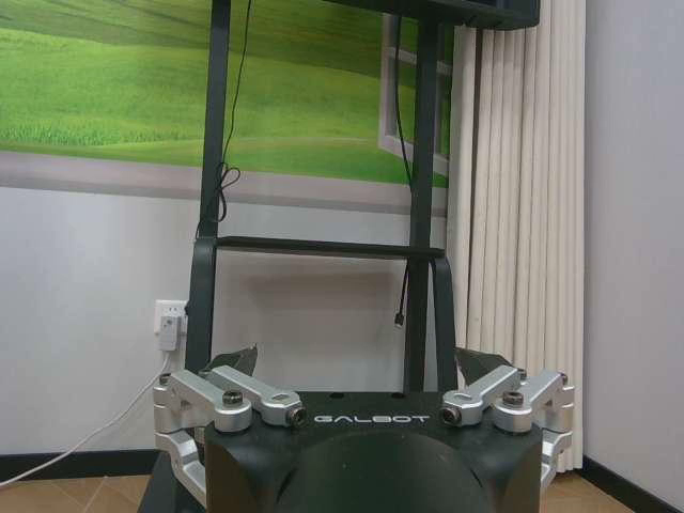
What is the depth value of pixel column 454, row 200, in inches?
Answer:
43.8 inches
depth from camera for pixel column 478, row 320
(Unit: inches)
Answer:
42.1 inches
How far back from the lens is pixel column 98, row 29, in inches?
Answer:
40.3 inches
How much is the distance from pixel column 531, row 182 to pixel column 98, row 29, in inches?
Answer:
45.8 inches
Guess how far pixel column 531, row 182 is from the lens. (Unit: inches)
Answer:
43.3 inches
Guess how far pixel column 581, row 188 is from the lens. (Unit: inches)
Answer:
44.5 inches
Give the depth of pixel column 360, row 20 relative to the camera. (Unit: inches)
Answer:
45.5 inches
